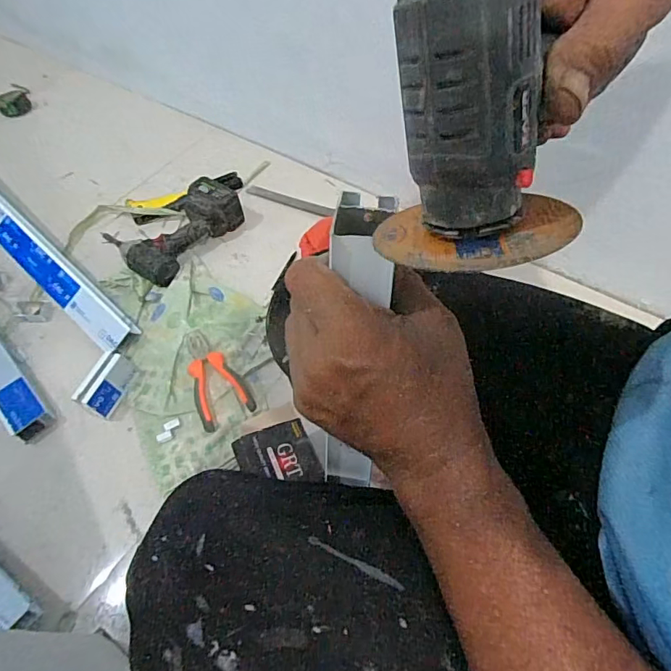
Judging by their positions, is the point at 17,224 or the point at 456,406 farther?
the point at 17,224

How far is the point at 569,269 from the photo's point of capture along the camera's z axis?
2.937 feet

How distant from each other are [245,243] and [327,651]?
2.829 ft

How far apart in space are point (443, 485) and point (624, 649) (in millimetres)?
98

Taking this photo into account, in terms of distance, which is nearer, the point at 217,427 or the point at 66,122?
the point at 217,427

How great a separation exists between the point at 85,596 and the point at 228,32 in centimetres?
102.6

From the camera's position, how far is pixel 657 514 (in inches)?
9.58

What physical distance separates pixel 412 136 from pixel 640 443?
214 millimetres

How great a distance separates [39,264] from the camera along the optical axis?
0.881 meters

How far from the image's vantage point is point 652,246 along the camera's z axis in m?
0.771

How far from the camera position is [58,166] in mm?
1156

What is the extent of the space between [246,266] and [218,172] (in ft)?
1.012

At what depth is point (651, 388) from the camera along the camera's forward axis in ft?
0.916

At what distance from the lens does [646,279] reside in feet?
2.666

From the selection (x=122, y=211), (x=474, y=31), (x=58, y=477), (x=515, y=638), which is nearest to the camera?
(x=474, y=31)

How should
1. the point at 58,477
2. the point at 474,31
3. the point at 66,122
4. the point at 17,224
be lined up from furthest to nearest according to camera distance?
1. the point at 66,122
2. the point at 17,224
3. the point at 58,477
4. the point at 474,31

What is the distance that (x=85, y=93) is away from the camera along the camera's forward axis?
4.461ft

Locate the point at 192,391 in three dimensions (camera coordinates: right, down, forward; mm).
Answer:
(-240, 94, 801)

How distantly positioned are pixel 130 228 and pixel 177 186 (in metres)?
0.147

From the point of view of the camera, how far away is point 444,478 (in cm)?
24.0

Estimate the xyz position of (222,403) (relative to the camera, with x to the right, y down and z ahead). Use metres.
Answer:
(-0.186, 0.113, 0.790)

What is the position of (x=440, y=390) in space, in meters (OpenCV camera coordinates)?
(0.053, 0.028, 0.244)

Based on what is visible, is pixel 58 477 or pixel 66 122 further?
pixel 66 122
